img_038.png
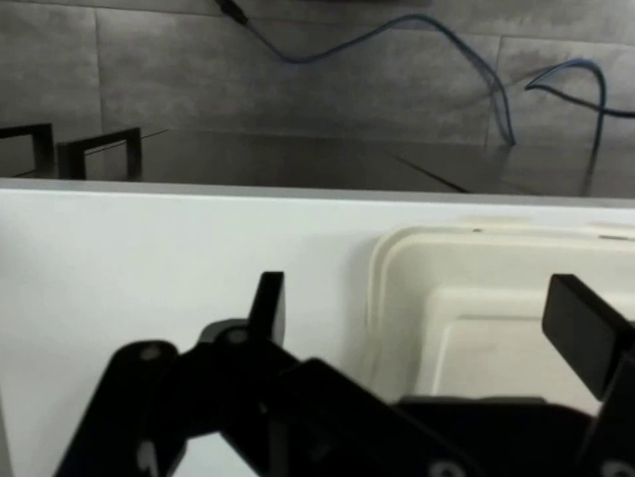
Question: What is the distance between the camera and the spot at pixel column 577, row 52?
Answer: 109.7 centimeters

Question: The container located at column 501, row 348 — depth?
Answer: 28.7 centimeters

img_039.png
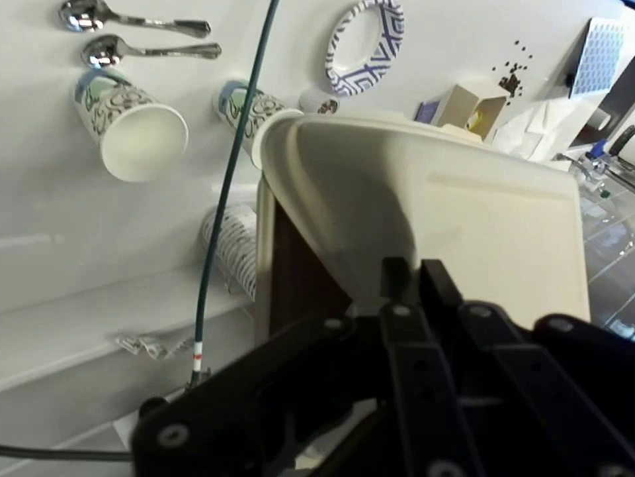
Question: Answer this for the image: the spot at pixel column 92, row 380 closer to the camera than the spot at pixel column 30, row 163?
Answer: no

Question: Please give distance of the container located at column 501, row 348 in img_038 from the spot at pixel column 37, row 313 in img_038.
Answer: 30.1 centimeters

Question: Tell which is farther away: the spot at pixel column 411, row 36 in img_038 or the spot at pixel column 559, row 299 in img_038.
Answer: the spot at pixel column 411, row 36 in img_038

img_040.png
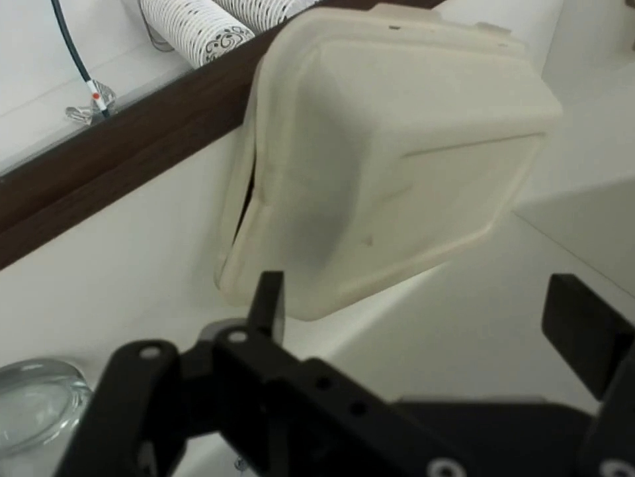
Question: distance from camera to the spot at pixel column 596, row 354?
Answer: 13.0 centimeters

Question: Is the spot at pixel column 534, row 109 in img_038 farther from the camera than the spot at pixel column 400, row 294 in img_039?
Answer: yes

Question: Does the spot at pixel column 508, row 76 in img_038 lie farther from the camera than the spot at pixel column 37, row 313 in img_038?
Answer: yes

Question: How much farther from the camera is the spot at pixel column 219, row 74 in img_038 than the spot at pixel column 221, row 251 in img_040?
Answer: 81.2 centimeters

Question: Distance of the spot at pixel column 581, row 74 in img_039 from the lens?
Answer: 128.0 centimeters

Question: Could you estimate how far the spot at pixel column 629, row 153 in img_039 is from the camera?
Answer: 216.8 centimeters

